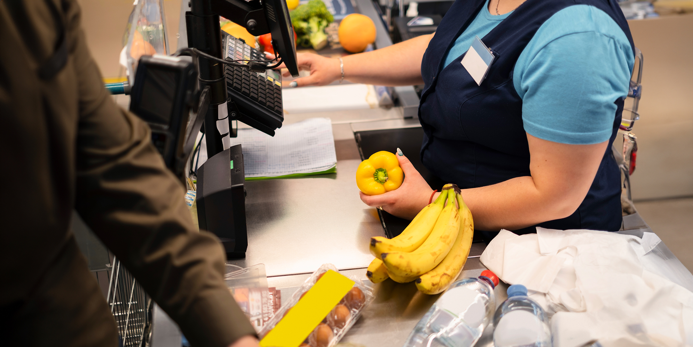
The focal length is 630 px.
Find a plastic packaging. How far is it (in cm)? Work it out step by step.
Location: (253, 293)
Edge pixels: (229, 264), (269, 318)
Size in the image = √((269 − 229)² + (318 − 264)²) = 67 px
Physical size ≈ 10.8 cm
Distance from the camera = focal length × physical size ÷ size in the image = 630 × 10.8 ÷ 67 = 101.6 cm
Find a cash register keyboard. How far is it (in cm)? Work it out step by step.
Location: (252, 80)
Edge pixels: (222, 32), (281, 124)
Size in the image = √((281 − 222)² + (124 − 32)²) = 109 px
Physical size ≈ 22.6 cm
Distance from the camera = focal length × physical size ÷ size in the image = 630 × 22.6 ÷ 109 = 130.6 cm
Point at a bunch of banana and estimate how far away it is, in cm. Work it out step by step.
Location: (427, 246)
Edge pixels: (374, 282), (468, 210)
Size in the image = √((468 − 374)² + (282 − 210)²) = 118 px
Physical size ≈ 19.5 cm
Distance from the camera = focal length × physical size ÷ size in the image = 630 × 19.5 ÷ 118 = 104.1 cm
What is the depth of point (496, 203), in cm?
112.6
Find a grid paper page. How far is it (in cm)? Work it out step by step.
Location: (289, 148)
Edge pixels: (231, 144), (333, 143)
Size in the image = √((333 − 231)² + (144 − 143)²) = 102 px
Physical size ≈ 23.2 cm
Distance from the camera = focal length × physical size ÷ size in the image = 630 × 23.2 ÷ 102 = 143.3 cm
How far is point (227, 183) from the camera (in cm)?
103.9
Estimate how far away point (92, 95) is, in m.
0.701
